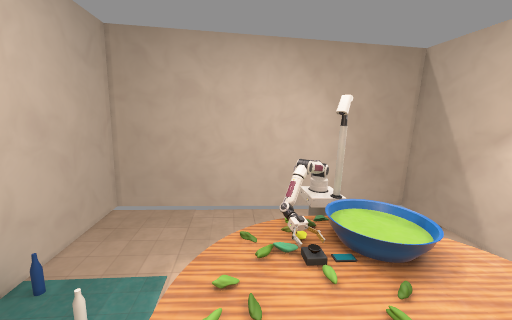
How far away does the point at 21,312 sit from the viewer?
1.694m

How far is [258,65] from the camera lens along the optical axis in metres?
3.492

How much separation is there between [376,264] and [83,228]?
124.96 inches

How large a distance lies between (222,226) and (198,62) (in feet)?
7.768

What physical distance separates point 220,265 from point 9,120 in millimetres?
2095

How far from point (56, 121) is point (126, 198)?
64.56 inches

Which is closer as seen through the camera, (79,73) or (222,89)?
(79,73)

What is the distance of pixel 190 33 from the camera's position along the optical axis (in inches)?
130.46

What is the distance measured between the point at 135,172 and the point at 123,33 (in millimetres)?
1983

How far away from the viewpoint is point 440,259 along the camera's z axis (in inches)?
50.31

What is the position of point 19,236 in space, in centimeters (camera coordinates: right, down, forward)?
(-199.3, 64.5, 195.9)

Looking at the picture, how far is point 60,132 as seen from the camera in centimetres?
241.0

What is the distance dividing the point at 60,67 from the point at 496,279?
12.307 ft

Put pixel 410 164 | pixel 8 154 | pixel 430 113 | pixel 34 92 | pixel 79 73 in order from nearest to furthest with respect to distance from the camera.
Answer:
1. pixel 8 154
2. pixel 34 92
3. pixel 79 73
4. pixel 430 113
5. pixel 410 164

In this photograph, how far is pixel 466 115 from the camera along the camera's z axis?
306.6cm

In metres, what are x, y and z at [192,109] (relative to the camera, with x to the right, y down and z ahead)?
(-0.959, -0.763, 3.510)

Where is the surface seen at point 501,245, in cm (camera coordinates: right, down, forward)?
(279.5, 97.3, 264.6)

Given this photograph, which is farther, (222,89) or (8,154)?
(222,89)

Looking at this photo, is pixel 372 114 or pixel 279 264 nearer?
pixel 279 264

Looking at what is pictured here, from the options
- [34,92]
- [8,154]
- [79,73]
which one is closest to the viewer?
[8,154]

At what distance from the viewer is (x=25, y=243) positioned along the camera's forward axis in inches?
79.47

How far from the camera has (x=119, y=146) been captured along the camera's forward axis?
11.479 ft

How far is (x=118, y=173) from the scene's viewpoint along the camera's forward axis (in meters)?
3.571
